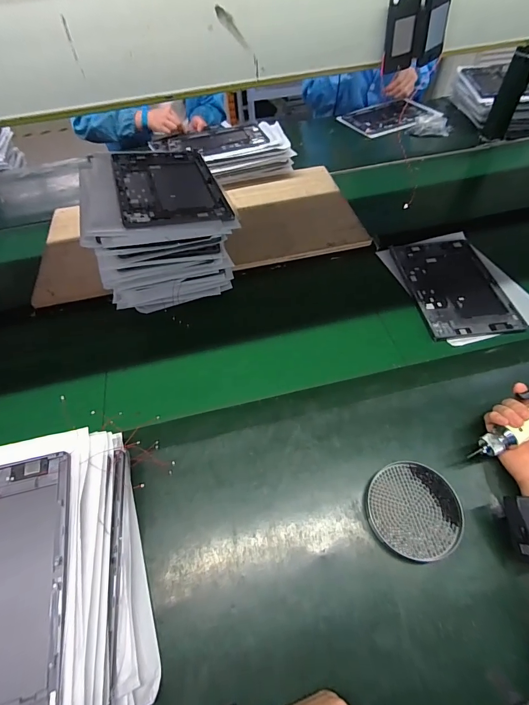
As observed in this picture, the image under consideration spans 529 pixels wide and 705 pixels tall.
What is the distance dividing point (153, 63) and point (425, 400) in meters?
0.508

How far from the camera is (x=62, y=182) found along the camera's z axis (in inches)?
40.83

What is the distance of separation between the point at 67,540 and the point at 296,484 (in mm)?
274

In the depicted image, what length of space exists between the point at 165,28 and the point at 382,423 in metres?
0.485

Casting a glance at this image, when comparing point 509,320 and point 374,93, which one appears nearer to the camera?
point 509,320

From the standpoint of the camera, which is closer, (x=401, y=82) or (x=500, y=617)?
(x=500, y=617)

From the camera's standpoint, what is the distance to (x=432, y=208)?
1.043m

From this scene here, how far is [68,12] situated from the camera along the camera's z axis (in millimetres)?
168

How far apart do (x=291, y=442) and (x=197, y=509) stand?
0.157m

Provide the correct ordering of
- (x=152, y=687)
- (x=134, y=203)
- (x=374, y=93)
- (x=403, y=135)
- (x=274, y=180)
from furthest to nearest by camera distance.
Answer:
(x=374, y=93)
(x=403, y=135)
(x=274, y=180)
(x=134, y=203)
(x=152, y=687)

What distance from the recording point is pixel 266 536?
433 millimetres

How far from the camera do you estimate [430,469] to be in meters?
0.458

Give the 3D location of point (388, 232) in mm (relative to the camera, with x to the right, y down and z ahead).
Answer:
(330, -321, 906)

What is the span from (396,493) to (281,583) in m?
0.184

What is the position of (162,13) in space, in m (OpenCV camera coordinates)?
(-0.052, -0.173, 0.173)

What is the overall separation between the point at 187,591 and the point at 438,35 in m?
0.552

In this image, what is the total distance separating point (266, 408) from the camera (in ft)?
1.719

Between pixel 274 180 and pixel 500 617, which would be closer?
pixel 500 617

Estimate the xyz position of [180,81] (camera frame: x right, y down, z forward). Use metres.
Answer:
(-0.050, -0.159, 0.199)

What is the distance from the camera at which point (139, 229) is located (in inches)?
20.15

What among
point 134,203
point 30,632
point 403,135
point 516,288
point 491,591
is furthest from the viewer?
point 403,135

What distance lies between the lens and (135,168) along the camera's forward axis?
0.626 metres

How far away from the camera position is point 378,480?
45.6cm
